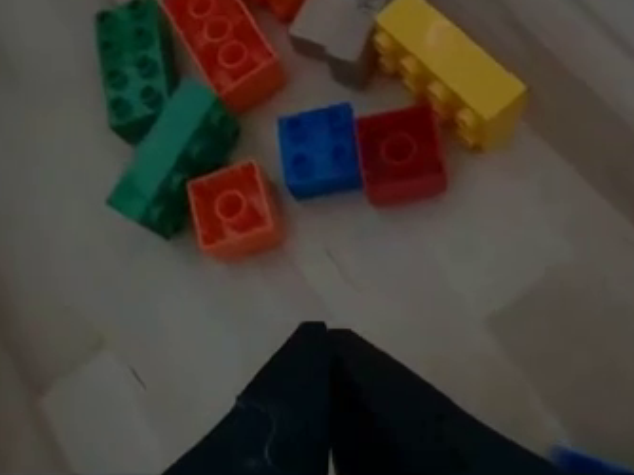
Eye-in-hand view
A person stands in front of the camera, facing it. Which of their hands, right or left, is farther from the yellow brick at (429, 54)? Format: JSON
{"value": "right"}
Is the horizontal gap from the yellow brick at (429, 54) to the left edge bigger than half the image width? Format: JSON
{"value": "yes"}
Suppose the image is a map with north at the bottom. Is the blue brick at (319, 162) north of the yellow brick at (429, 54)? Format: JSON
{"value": "yes"}
